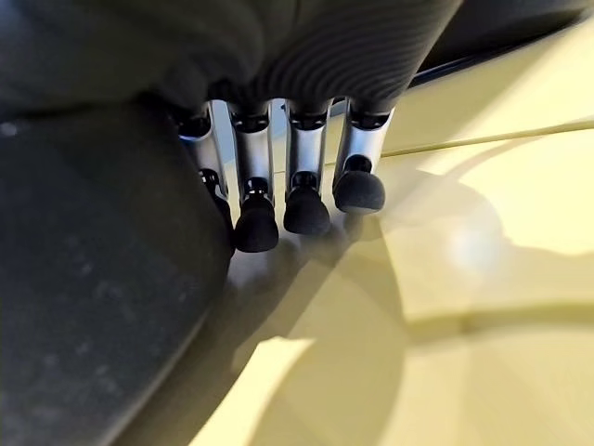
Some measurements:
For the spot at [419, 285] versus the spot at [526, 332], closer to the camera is the spot at [526, 332].
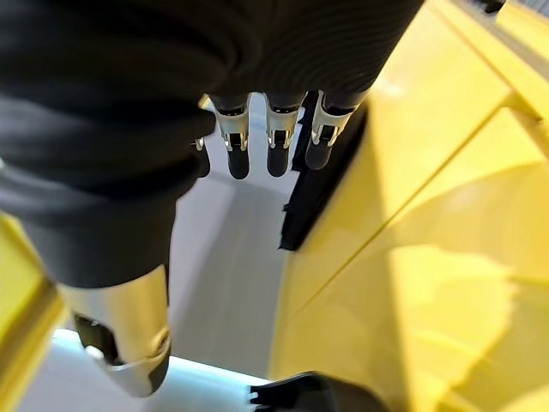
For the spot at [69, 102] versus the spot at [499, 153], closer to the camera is the spot at [69, 102].
